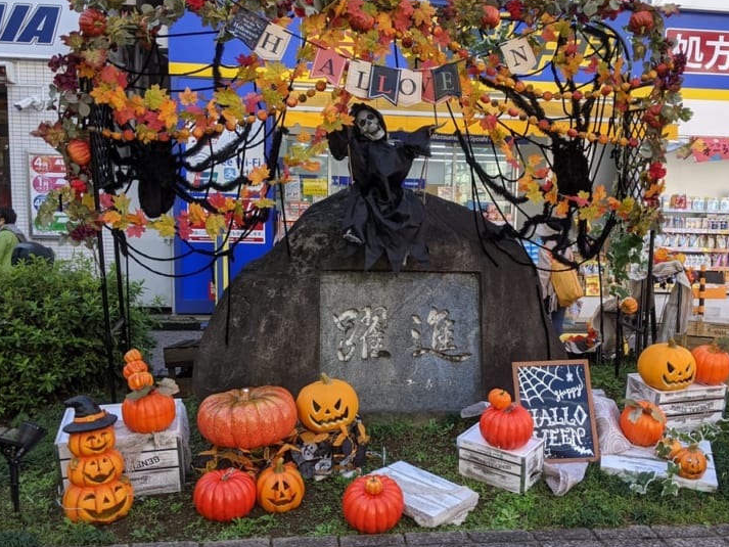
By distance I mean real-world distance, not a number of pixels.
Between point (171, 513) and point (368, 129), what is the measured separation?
8.61 ft

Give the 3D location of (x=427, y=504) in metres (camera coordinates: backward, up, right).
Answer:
(-3.53, -1.17, 0.32)

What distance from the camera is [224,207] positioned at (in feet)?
14.5

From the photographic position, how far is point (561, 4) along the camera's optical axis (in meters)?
4.79

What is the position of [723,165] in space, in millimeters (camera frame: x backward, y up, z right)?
(-12666, 1968, 6516)

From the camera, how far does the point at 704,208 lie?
1262cm

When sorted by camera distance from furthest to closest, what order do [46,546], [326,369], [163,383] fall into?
[326,369]
[163,383]
[46,546]

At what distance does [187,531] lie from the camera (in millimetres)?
3501

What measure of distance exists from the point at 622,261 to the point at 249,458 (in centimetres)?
338

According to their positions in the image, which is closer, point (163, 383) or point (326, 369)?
point (163, 383)

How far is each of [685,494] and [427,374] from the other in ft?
6.11

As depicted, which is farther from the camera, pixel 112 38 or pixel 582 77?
pixel 582 77

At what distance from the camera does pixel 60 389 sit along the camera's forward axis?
216 inches

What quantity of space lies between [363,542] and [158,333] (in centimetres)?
804

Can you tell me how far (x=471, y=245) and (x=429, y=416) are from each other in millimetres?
1250

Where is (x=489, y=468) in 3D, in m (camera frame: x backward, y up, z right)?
(-3.99, -1.12, 0.72)

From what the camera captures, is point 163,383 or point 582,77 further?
point 582,77

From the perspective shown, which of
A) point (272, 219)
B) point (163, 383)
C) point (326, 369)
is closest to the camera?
point (163, 383)

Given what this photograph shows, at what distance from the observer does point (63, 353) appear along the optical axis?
5.37 metres

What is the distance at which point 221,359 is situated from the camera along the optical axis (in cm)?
487

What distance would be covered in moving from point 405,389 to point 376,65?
2155mm

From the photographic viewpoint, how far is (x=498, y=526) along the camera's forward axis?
11.4 ft

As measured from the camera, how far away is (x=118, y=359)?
560 cm
